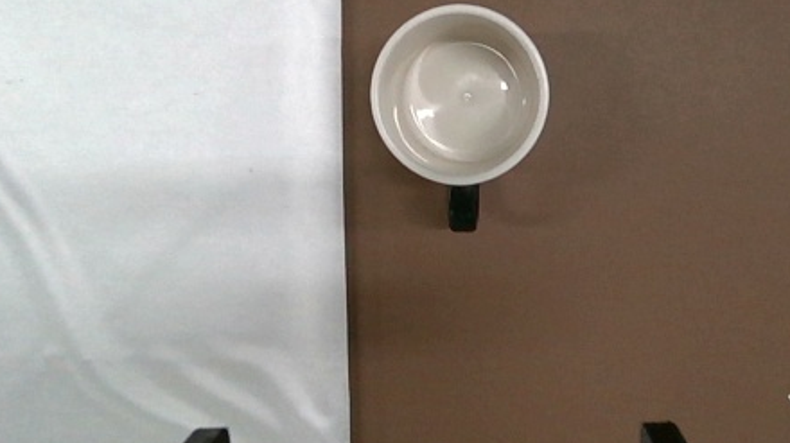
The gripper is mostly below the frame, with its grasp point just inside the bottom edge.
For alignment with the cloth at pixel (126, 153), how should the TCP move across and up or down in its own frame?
left: 22.5 cm, up: 4.4 cm

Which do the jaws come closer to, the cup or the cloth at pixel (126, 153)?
the cup

